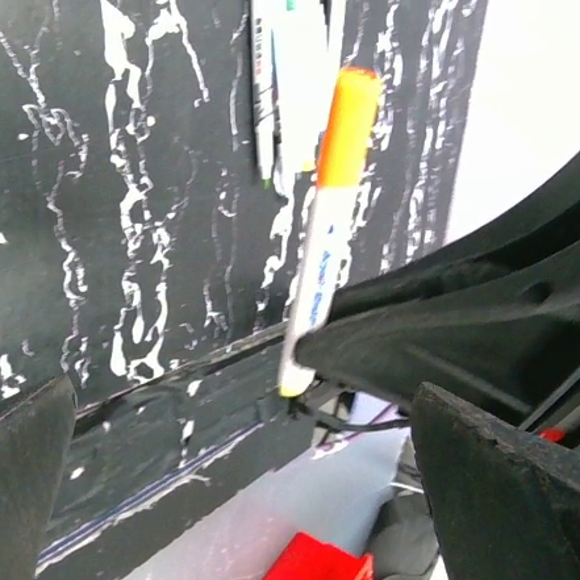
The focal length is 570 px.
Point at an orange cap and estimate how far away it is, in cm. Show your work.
Location: (359, 86)
Opposite edges: (335, 186), (363, 69)
Size in the image = sqrt((363 - 335)**2 + (186 - 69)**2) = 120 px
Real size ~ 3.1 cm
Distance = focal length * real size / size in the image = 570 * 3.1 / 120 = 14.7 cm
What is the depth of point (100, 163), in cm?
26.6
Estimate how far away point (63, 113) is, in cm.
24.3
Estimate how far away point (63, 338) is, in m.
0.28
